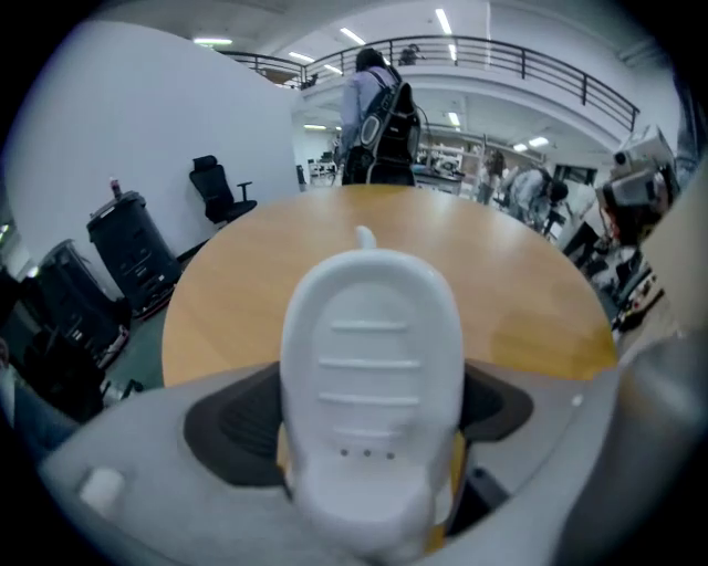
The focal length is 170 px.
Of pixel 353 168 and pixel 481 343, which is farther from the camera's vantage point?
pixel 353 168

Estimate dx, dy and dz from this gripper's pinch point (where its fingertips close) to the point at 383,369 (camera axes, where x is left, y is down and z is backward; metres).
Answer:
(-0.002, -0.019, 0.050)

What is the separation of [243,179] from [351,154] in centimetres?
185.9

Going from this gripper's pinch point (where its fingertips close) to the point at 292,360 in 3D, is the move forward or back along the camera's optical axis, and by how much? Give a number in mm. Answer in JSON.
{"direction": "back", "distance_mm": 46}

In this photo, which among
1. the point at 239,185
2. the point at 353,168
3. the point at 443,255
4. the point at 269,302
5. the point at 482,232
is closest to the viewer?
the point at 269,302

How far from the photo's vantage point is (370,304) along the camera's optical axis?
0.065 meters

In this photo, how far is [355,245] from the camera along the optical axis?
0.268 metres

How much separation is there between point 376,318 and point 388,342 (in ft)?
0.034

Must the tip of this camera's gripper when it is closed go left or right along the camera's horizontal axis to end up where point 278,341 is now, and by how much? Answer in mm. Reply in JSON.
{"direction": "left", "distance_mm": 80}

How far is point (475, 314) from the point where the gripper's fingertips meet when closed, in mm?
137

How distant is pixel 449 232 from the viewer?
1.070ft

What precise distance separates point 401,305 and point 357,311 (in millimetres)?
17

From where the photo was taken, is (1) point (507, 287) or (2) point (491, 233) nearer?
(1) point (507, 287)

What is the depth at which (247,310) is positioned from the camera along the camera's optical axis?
0.533 ft

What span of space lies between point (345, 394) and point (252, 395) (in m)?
0.036

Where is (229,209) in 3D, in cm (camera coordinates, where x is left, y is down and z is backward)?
(147.4, -83.0, -155.0)

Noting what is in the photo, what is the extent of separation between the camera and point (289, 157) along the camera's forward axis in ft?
7.143

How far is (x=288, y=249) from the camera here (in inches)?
10.21

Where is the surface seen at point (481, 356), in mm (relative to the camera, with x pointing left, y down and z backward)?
(-115, 70, -126)

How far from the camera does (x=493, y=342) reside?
13.5 centimetres

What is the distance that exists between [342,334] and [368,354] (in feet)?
0.043

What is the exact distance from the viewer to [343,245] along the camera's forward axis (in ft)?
0.881

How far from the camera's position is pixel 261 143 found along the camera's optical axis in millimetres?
1707

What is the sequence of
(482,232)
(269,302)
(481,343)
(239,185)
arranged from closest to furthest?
1. (481,343)
2. (269,302)
3. (482,232)
4. (239,185)

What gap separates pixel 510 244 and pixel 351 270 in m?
0.440

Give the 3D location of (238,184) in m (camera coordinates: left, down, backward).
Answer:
(1.537, -1.259, -1.694)
